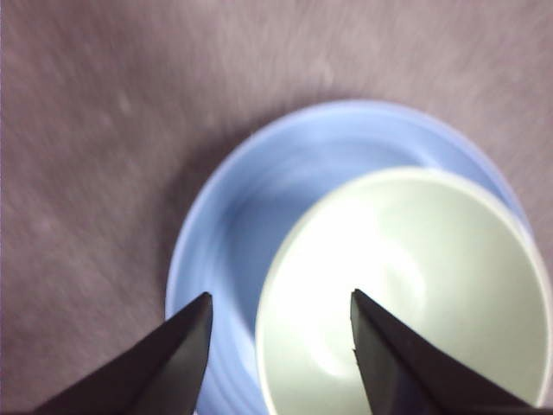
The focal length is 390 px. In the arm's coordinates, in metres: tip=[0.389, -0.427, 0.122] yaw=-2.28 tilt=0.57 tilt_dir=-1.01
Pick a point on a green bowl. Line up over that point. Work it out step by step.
Green bowl: pixel (407, 284)
Where the gripper would land: (269, 298)
Error right in the image ~ 0.085 m
Error up in the image ~ 0.005 m
Image right, in the arm's axes = (cos(yaw), sin(yaw)) = (cos(-2.28), sin(-2.28)) = (-0.651, -0.759)
Image up, in the arm's axes = (-sin(yaw), cos(yaw)) = (0.759, -0.651)
Move = error right * image right + error up * image up = 0.085 * (-0.651, -0.759) + 0.005 * (0.759, -0.651) = (-0.052, -0.068) m
Target = tip + move = (0.389, -0.427) + (-0.052, -0.068) = (0.337, -0.495) m
Distance to move = sqrt((-0.052)**2 + (-0.068)**2) = 0.086 m
Lined up before moving (within 0.02 m)? 0.086 >= 0.02, so no
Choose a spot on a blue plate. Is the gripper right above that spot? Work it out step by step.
Blue plate: pixel (225, 252)
Where the gripper would land: (269, 298)
Error right in the image ~ -0.017 m
Error up in the image ~ 0.021 m
Image right, in the arm's axes = (cos(yaw), sin(yaw)) = (cos(-2.28), sin(-2.28)) = (-0.651, -0.759)
Image up, in the arm's axes = (-sin(yaw), cos(yaw)) = (0.759, -0.651)
Move = error right * image right + error up * image up = -0.017 * (-0.651, -0.759) + 0.021 * (0.759, -0.651) = (0.027, -0.001) m
Target = tip + move = (0.389, -0.427) + (0.027, -0.001) = (0.416, -0.428) m
Distance to move = sqrt(0.027**2 + (-0.001)**2) = 0.027 m
Lined up (within 0.02 m)? 0.027 >= 0.02, so no
